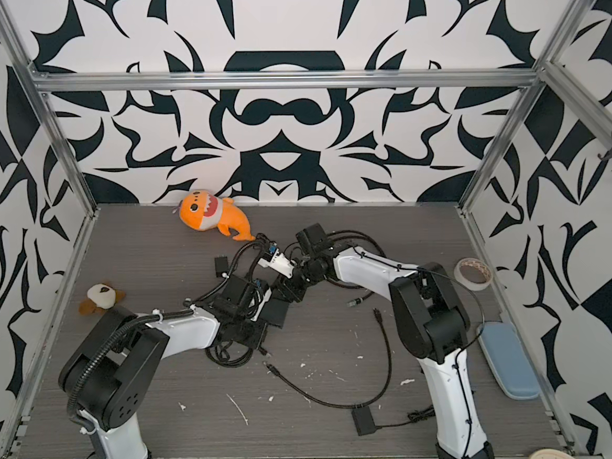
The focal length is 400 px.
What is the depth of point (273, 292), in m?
0.934
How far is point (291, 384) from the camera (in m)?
0.885
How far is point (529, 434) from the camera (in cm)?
82.4
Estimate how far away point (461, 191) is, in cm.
126.6
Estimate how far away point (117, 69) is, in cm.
96.0
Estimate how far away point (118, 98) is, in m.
1.010
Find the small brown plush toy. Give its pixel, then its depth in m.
(100, 296), 0.998 m
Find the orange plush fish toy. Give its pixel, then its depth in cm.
(198, 210), 110.9 cm
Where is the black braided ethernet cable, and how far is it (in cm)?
(387, 366), 91.6 cm
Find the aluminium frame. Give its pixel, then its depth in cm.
(40, 83), 95.4 cm
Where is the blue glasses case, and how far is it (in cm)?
(508, 361), 89.9 cm
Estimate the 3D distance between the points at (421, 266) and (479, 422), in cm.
27.6
